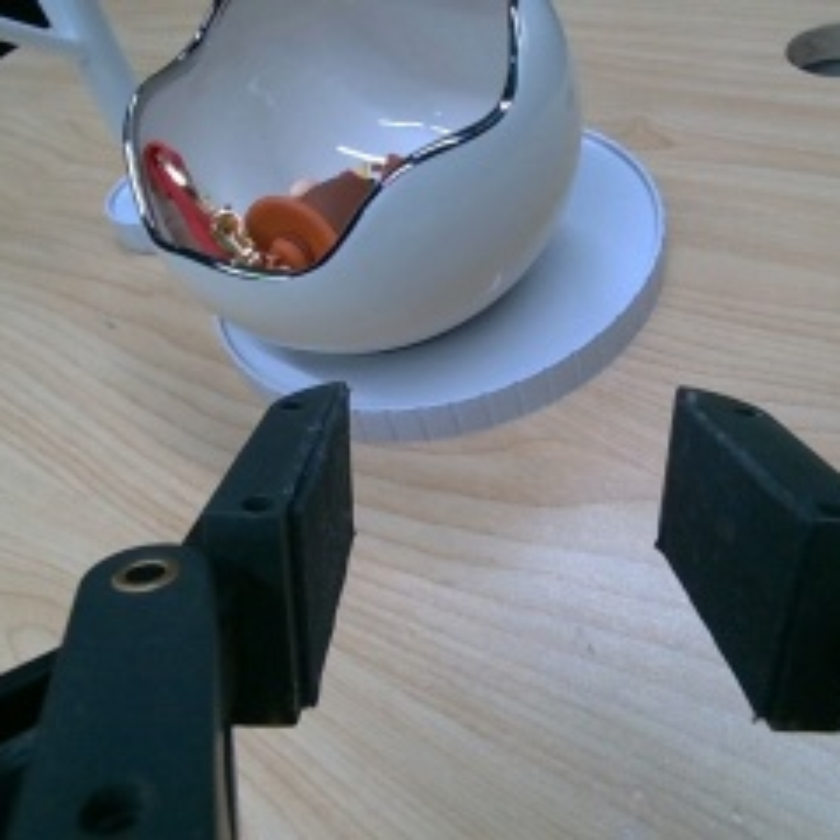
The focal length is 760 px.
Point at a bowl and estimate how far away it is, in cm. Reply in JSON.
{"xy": [351, 131], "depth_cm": 27.4}
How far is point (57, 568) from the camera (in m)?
0.238
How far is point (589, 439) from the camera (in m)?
0.227
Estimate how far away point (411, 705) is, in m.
0.187
